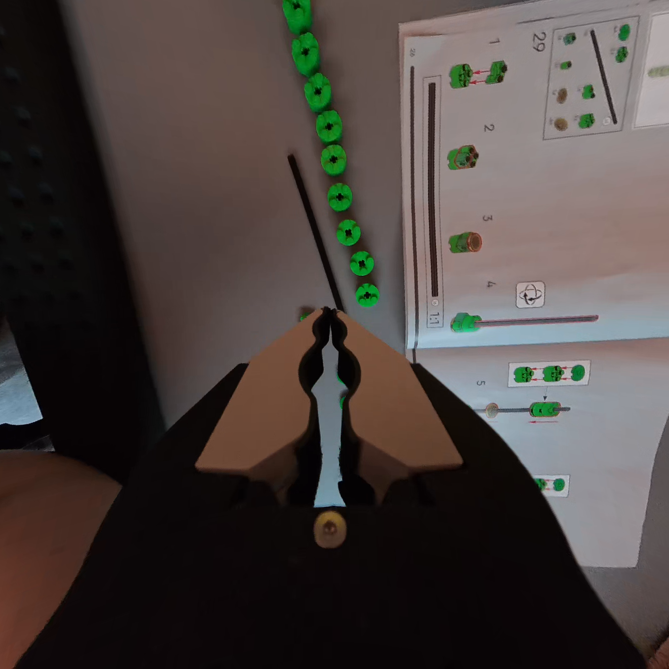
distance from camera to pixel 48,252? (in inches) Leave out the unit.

8

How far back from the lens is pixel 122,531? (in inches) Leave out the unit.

2

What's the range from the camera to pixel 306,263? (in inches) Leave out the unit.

8

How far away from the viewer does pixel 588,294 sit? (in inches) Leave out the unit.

7

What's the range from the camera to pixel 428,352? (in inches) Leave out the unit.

8

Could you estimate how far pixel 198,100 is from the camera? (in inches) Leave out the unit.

7

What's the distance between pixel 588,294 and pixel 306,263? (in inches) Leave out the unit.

7

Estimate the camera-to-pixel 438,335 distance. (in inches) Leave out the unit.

7

